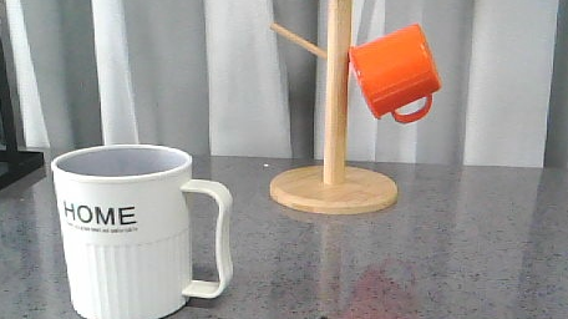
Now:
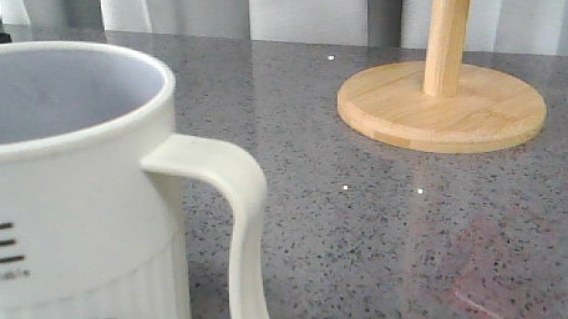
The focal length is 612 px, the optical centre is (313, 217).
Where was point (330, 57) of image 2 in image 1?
[266, 165]
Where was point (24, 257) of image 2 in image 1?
[136, 222]
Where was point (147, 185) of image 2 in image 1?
[182, 197]
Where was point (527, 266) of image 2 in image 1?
[369, 261]
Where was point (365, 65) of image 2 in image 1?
[288, 168]
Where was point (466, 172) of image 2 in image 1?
[344, 223]
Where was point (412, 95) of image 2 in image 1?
[317, 184]
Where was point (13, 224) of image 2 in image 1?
[134, 207]
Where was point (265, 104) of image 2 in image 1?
hidden
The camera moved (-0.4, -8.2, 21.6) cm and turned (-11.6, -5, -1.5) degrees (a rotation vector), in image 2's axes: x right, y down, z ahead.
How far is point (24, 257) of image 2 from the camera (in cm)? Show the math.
Match in image 1: (136, 222)
Lens distortion: small
With the camera's turn undone = (136, 222) rotated by (11.6, 5, 1.5) degrees = (191, 94)
Parallax in x = 191 - 24 = 167 px
Pixels from centre = 191 - 313 = -122 px
Depth = (focal length · move right - pixels from centre · move ahead) / parallax = (612 · (-0.4) - (-122) · 21.6) / 167 = (-244.8 - (-2635.2)) / 167 = 2390.4 / 167 = 14.3 cm
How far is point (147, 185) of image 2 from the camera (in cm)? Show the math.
Match in image 1: (182, 197)
Lens distortion: small
With the camera's turn undone = (182, 197) rotated by (11.6, 5, 1.5) degrees = (236, 69)
Parallax in y = 69 - 185 = -116 px
Pixels from centre = 69 - 217 = -148 px
Depth = (focal length · move down - pixels from centre · move ahead) / parallax = (612 · (-8.2) - (-148) · 21.6) / (-116) = (-5018.4 - (-3196.8)) / (-116) = -1821.6 / (-116) = 15.7 cm
